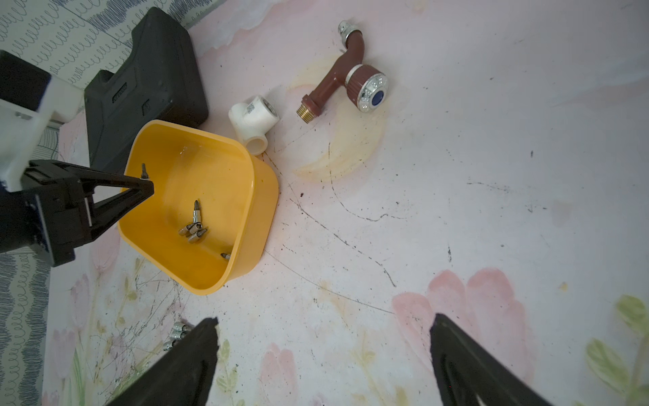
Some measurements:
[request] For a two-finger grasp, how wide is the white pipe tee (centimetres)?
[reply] 6 cm
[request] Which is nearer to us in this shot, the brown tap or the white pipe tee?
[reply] the brown tap
